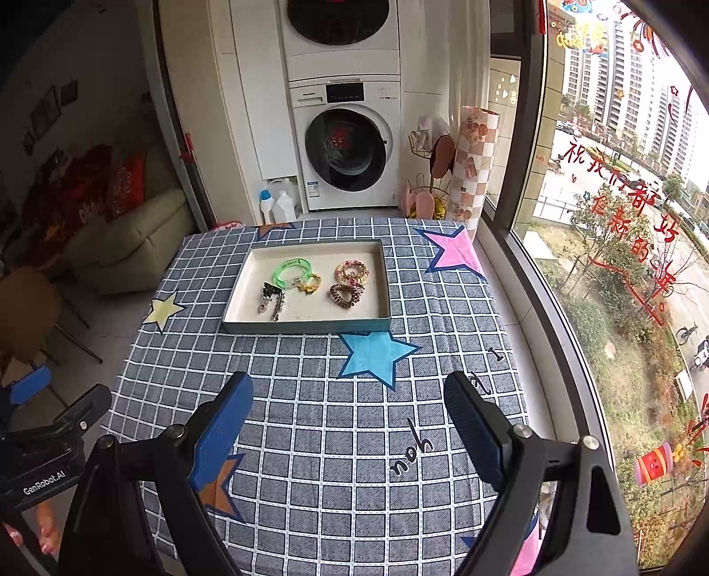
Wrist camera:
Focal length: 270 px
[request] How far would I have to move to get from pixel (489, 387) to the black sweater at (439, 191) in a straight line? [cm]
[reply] No black sweater visible.
